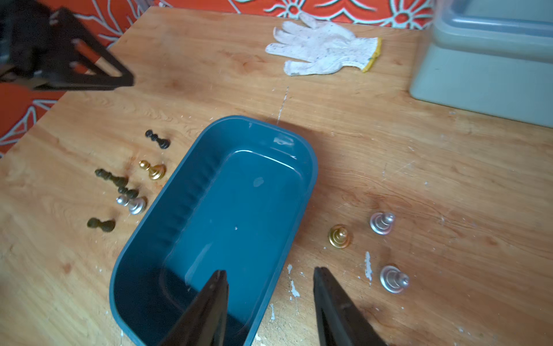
Turned upside down, would this picture show the glove on the gripper's left? -> yes
If a text caption were centered exactly between the glove and the silver pawn at [137, 203], on which side of the caption would the silver pawn at [137, 203] be: left or right? -> left
Is it false that the silver pawn at [137, 203] sits right of the photo's centre? -> yes
